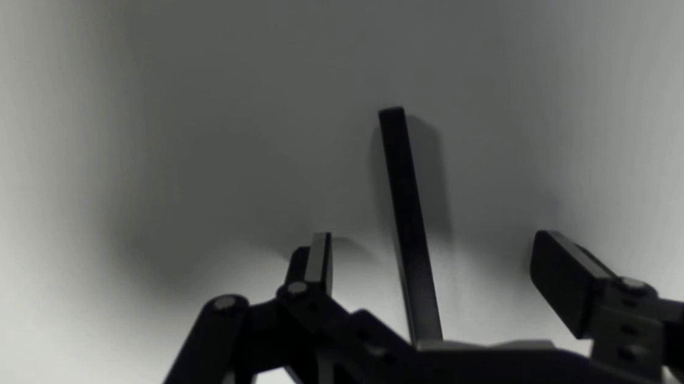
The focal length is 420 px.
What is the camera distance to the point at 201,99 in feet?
0.492

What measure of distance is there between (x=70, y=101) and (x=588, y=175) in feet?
0.625

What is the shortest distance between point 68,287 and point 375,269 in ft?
0.399

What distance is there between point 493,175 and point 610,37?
61 mm

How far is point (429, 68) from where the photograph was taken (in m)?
0.147

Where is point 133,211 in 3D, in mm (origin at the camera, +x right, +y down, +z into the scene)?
(-79, 7, 159)

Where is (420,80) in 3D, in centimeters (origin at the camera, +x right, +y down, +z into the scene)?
(2.8, -3.9, 14.7)

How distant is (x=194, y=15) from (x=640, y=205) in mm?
177

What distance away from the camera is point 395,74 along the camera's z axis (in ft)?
0.483

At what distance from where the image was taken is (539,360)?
0.273ft

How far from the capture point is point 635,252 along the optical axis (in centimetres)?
16.0

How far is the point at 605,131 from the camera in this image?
0.150 m

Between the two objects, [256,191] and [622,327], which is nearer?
[622,327]

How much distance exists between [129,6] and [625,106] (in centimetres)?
17.7

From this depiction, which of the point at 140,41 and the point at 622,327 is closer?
the point at 622,327

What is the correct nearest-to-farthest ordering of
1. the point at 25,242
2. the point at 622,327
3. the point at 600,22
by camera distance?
the point at 622,327 < the point at 600,22 < the point at 25,242

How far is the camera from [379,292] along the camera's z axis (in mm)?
165

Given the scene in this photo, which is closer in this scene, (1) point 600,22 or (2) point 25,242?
(1) point 600,22

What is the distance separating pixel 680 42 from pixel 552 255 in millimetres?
86

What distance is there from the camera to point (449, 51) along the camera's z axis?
0.145 m

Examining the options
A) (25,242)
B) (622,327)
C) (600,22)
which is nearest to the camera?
(622,327)

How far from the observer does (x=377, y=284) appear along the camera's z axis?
0.539 ft

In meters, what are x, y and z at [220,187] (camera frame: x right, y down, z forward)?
(-0.045, -0.002, 0.157)
